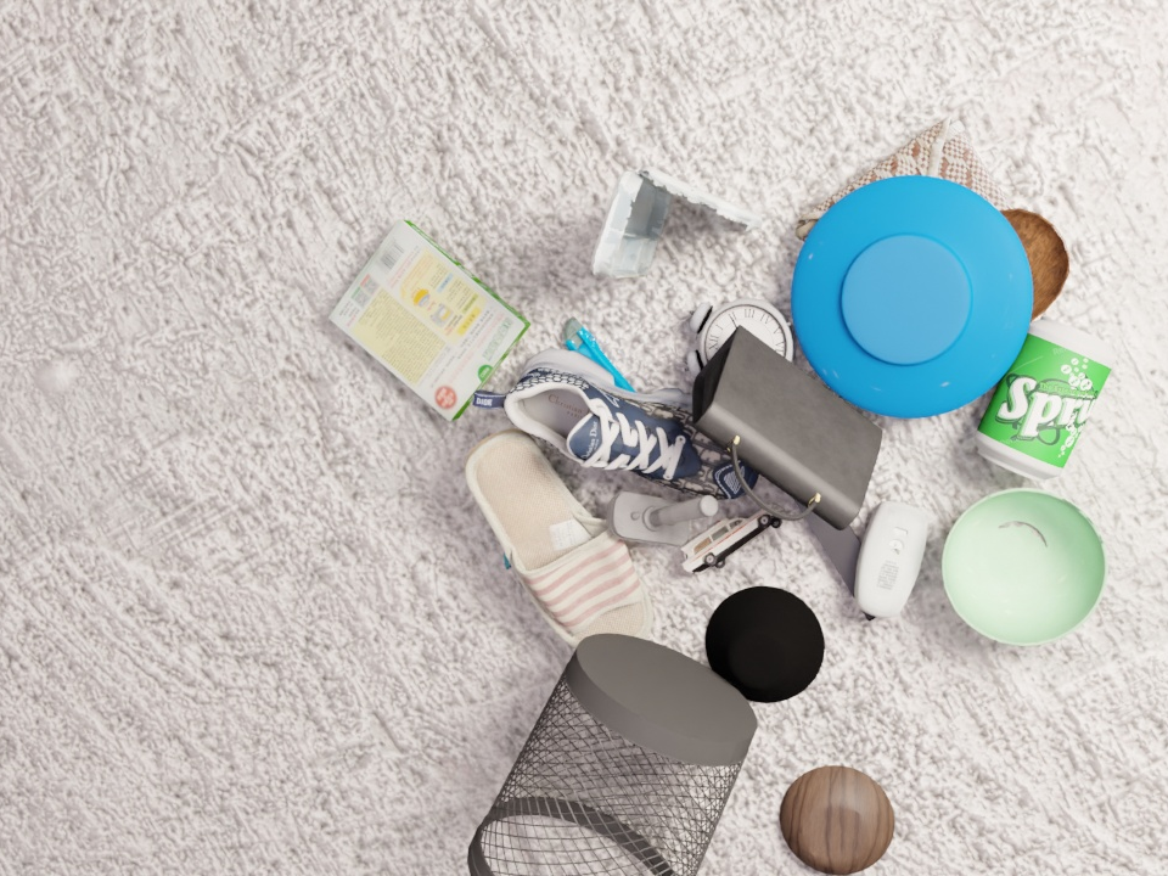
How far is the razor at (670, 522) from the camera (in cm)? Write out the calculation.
Opposite edges: (608, 516), (714, 521)
Real span parallel to the image plane ≈ 10.2 cm
Span in the image = √((714 - 608)² + (521 - 516)²) = 106 px
Focal length ≈ 1120 px
Distance from the camera = focal length · real span / span in the image = 1120 · 10.2 / 106 = 107.8 cm
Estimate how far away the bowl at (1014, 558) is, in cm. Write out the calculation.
Opposite edges: (941, 566), (1106, 566)
Real span parallel to the image plane ≈ 15.7 cm
Span in the image = 1106 - 941 = 165 px
Distance from the camera = focal length · real span / span in the image = 1120 · 15.7 / 165 = 106.6 cm
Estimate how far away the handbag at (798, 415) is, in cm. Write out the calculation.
Opposite edges: (694, 377), (865, 498)
Real span parallel to the image plane ≈ 18.7 cm
Span in the image = √((865 - 694)² + (498 - 377)²) = 209 px
Distance from the camera = focal length · real span / span in the image = 1120 · 18.7 / 209 = 100.2 cm
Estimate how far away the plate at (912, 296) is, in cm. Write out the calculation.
Opposite edges: (790, 296), (1033, 296)
Real span parallel to the image plane ≈ 22.4 cm
Span in the image = 1033 - 790 = 243 px
Distance from the camera = focal length · real span / span in the image = 1120 · 22.4 / 243 = 103.2 cm
